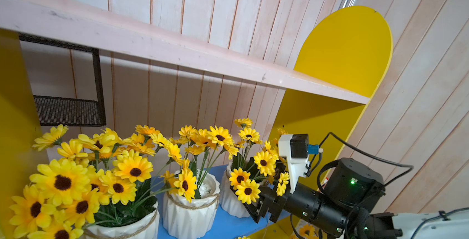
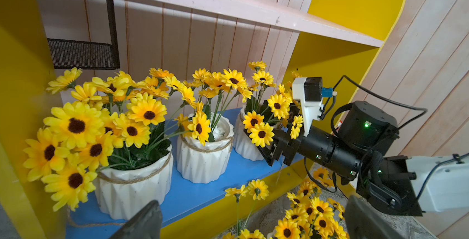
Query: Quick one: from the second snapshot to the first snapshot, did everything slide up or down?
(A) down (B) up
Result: A
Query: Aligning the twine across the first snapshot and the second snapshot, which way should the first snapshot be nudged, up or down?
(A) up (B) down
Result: A
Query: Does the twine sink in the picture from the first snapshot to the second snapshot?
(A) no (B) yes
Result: A
